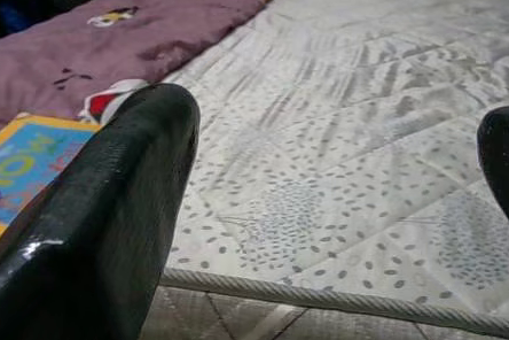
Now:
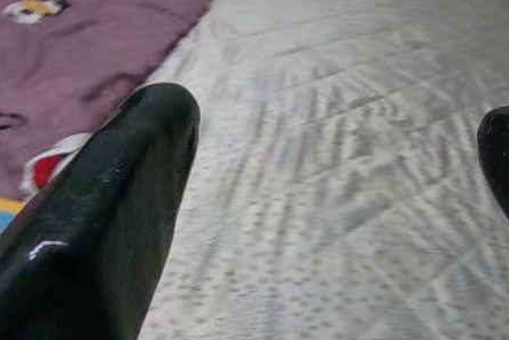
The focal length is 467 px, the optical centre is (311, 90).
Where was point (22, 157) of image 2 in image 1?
[82, 95]
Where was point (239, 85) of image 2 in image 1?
[291, 50]
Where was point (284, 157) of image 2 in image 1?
[333, 91]
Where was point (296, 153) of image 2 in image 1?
[345, 87]
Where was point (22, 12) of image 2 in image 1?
[102, 20]
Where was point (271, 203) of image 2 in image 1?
[316, 122]
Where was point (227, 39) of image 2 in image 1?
[282, 24]
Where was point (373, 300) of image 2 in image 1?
[426, 186]
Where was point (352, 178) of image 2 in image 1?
[405, 101]
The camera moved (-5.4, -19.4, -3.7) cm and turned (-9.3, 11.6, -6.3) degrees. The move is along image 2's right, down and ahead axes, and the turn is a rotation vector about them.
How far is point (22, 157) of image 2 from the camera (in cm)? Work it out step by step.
In image 1: (82, 95)
Lens distortion: small
With the camera's turn undone = (82, 95) rotated by (9.3, -11.6, 6.3) degrees = (-50, -21)
Shift in y = -21 − 157 = -178 px
Pixels from centre = -21 − 90 = -111 px
Depth = (focal length × move down − pixels from centre × move ahead) ÷ shift = (467 × (-19.4) − (-111) × (-3.7)) ÷ (-178) = (-9059.8 − 410.7) ÷ (-178) = -9470.5 ÷ (-178) = 53.2 cm
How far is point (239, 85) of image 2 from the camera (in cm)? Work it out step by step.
In image 1: (291, 50)
Lens distortion: small
With the camera's turn undone = (291, 50) rotated by (9.3, -11.6, 6.3) degrees = (201, -38)
Shift in y = -38 − 85 = -123 px
Pixels from centre = -38 − 90 = -128 px
Depth = (focal length × move down − pixels from centre × move ahead) ÷ shift = (467 × (-19.4) − (-128) × (-3.7)) ÷ (-123) = (-9059.8 − 473.6) ÷ (-123) = -9533.4 ÷ (-123) = 77.5 cm
